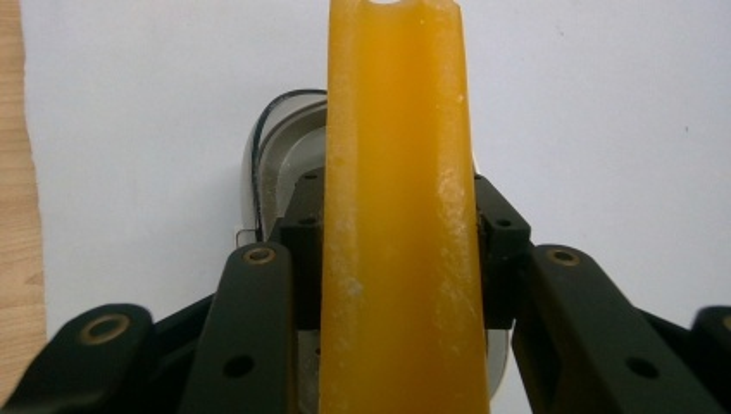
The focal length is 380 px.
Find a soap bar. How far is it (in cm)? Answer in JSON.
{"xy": [404, 357], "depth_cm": 7.1}
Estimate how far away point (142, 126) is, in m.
0.172
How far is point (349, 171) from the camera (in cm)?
7.8
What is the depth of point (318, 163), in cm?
15.5
